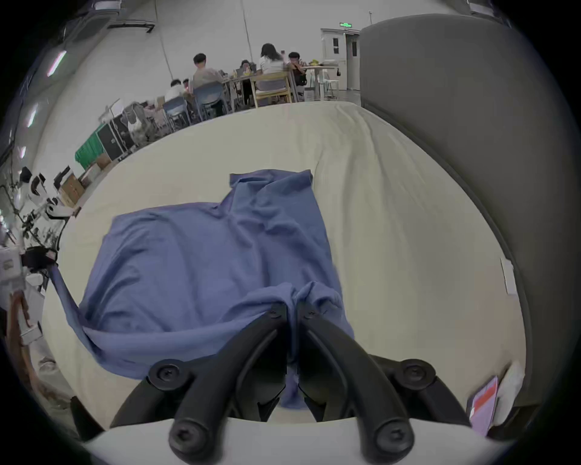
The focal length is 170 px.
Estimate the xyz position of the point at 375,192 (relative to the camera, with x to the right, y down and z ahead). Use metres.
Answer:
(0.164, -0.079, 0.302)

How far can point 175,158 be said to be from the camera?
0.542 metres

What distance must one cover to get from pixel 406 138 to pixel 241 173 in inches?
22.32

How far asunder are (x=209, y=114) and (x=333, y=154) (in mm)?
3093

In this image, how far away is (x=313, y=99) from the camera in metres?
2.636

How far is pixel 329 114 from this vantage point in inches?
24.62

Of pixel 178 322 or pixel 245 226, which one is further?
pixel 245 226

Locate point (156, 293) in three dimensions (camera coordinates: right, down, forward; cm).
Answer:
(-22.2, 10.0, 21.8)

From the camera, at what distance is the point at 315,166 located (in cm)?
37.1

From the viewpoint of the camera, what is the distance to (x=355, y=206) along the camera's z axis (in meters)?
0.285

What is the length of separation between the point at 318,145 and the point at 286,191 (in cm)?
22.2

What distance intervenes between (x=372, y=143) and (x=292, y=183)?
0.316 meters

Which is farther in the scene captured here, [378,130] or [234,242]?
[378,130]

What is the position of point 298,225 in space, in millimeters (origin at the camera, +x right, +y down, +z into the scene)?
(12, -11, 254)

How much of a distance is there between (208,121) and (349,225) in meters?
1.127

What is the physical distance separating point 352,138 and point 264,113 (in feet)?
1.813

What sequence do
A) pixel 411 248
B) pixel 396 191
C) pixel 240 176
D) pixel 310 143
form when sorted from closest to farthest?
pixel 411 248 → pixel 396 191 → pixel 240 176 → pixel 310 143

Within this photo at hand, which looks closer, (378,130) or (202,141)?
(378,130)

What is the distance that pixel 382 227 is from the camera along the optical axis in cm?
25.3

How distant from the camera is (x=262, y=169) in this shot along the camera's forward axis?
0.370m

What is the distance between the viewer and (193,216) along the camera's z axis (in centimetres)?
31.7

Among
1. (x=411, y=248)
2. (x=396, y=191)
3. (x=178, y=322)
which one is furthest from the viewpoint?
(x=396, y=191)

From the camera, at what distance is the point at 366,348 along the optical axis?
6.16 inches
